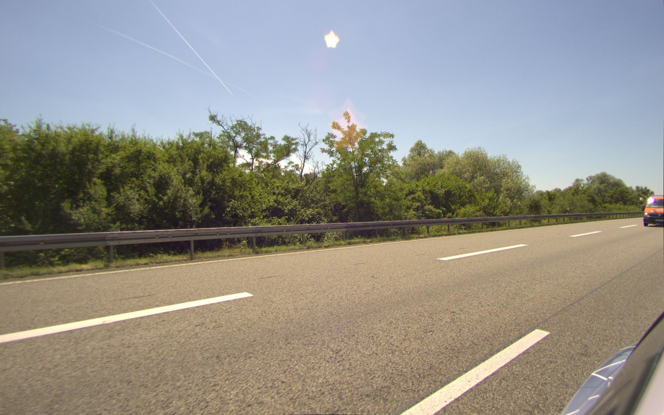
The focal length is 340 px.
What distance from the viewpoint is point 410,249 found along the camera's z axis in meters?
11.3

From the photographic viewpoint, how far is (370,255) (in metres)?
9.95

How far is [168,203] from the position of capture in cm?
1108

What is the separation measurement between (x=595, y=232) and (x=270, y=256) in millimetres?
18486

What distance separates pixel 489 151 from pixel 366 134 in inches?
1125

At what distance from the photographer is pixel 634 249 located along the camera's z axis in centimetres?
1132

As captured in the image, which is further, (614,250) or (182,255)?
(614,250)

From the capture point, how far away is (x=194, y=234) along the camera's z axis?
9.66 metres

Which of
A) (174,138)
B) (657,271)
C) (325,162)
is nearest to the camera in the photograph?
(657,271)

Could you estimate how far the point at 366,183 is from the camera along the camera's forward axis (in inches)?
753

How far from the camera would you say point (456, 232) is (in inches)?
710

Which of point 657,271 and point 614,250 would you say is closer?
point 657,271

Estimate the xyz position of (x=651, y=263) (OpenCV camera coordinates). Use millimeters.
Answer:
(8245, 1461, 8729)

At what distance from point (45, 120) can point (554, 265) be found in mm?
14725

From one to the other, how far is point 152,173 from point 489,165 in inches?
1579

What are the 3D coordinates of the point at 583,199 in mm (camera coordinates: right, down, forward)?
(33701, -524, 45129)

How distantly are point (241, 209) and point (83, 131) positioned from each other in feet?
18.3

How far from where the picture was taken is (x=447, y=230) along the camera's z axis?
60.6 ft

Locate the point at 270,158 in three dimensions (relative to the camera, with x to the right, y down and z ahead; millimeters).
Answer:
(-4335, -3263, 25950)

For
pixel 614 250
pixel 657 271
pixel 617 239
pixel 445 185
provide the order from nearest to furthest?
pixel 657 271 → pixel 614 250 → pixel 617 239 → pixel 445 185

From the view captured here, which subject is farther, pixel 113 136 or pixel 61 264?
pixel 113 136

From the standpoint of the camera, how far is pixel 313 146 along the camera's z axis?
2077cm

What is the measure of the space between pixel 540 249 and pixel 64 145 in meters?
15.4
